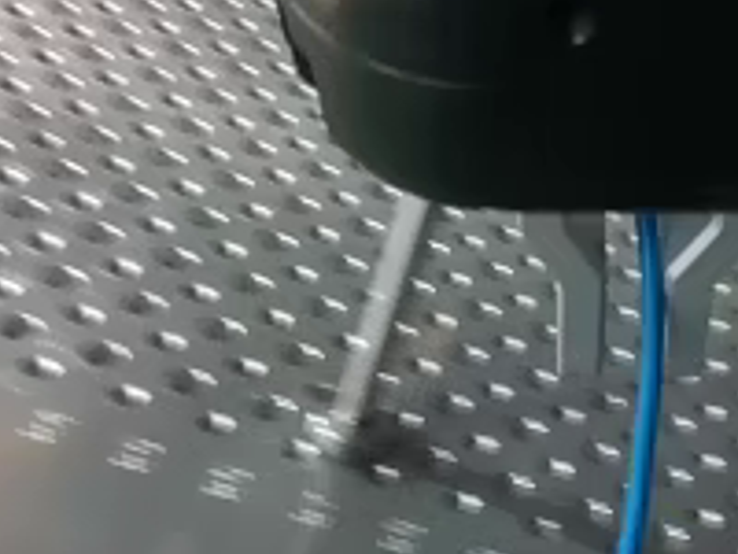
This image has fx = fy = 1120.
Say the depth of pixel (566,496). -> 26.5 centimeters
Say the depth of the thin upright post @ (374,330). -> 24.3 centimeters
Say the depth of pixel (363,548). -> 24.3 centimeters
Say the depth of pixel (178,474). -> 24.9 centimeters
